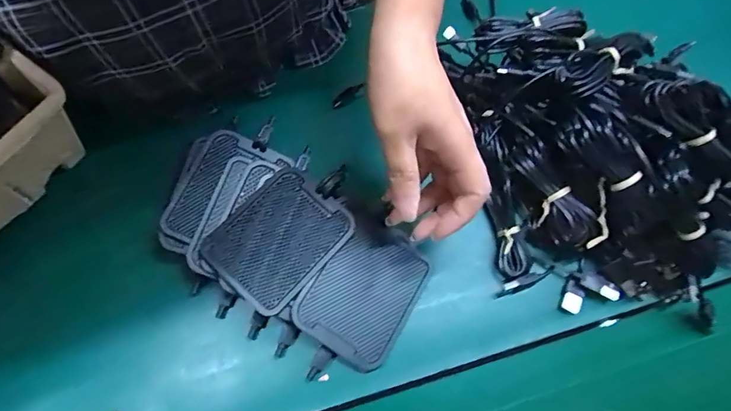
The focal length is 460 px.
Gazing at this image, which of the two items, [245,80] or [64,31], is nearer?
[64,31]

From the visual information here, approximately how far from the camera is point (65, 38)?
0.300 m

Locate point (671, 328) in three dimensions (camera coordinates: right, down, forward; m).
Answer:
(0.245, 0.098, 0.363)

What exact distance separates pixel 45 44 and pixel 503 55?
1.111 ft

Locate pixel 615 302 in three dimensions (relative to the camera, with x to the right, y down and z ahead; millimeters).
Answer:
(193, 75, 351)

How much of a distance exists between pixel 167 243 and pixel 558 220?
0.990 ft

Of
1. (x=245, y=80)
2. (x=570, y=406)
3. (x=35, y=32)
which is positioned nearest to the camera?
(x=35, y=32)

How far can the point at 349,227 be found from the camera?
349 mm

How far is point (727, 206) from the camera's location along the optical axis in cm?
34.8

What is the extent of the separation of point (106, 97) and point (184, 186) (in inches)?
3.53

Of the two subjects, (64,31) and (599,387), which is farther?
(599,387)

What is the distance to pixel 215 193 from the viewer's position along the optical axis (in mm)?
367

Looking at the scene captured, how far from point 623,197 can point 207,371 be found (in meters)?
0.332

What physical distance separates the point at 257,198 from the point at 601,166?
25.8 centimetres

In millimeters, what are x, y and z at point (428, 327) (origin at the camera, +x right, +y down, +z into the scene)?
(49, 94, 351)

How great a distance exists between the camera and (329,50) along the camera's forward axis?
43.6 centimetres

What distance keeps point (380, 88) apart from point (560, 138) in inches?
6.16

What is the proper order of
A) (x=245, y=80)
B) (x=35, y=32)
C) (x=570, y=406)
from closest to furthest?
(x=35, y=32)
(x=570, y=406)
(x=245, y=80)

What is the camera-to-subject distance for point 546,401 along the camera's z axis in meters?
0.336

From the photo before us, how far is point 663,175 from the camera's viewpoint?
312 mm

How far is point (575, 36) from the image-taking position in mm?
368

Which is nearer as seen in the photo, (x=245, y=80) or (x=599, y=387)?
(x=599, y=387)

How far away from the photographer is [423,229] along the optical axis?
0.323m
